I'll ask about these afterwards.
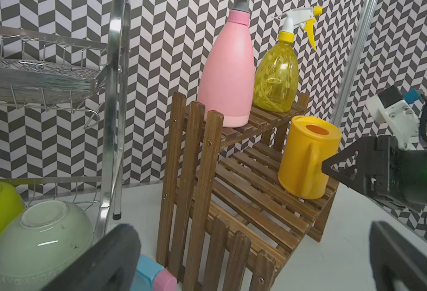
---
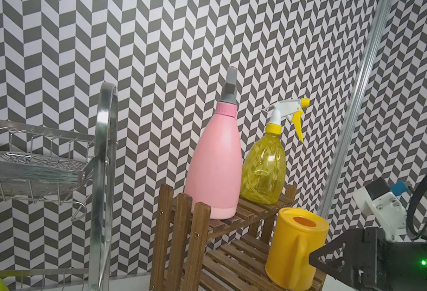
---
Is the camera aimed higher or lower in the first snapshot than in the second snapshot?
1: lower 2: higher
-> 1
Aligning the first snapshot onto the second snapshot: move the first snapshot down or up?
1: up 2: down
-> 2
